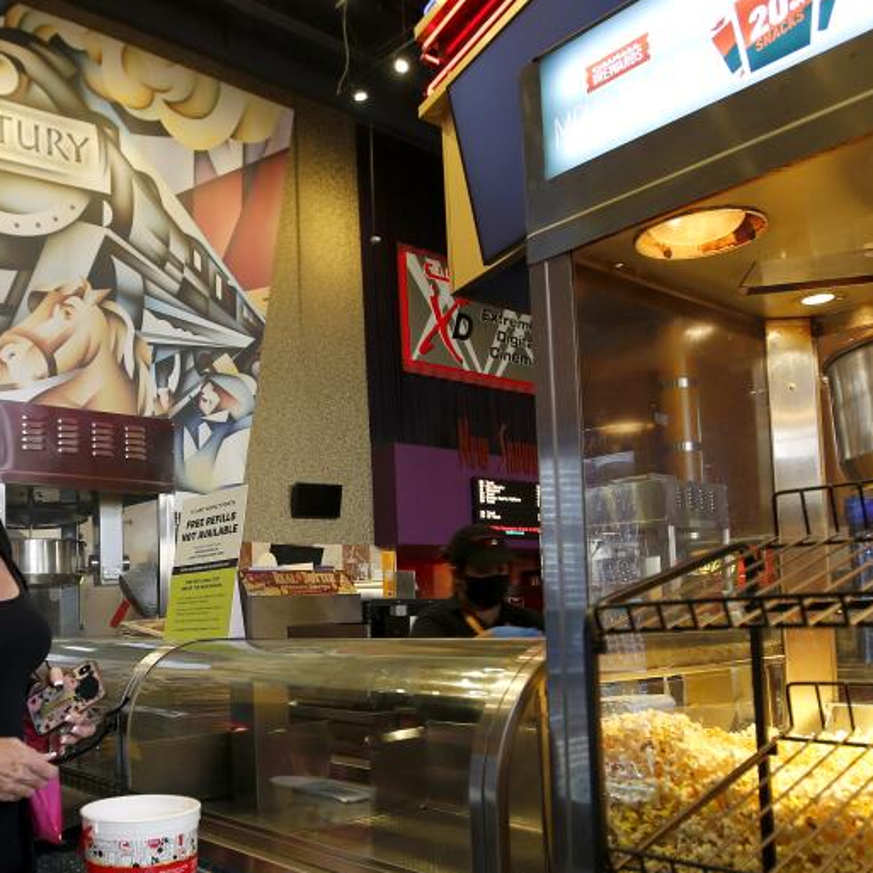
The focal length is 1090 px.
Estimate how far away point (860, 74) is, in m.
1.19
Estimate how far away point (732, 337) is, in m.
1.73
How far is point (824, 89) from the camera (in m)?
1.22
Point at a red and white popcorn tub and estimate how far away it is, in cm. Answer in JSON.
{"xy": [140, 851], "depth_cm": 172.0}
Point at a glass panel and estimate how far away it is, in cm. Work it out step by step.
Location: (344, 751)
Endpoints: (133, 718), (536, 780)
Size in the image = sqrt((536 - 133)**2 + (780 - 718)**2) = 408 px
Physical size ~ 72.0 cm
Distance = focal length * physical size / size in the image = 1090 * 72.0 / 408 = 192.4 cm
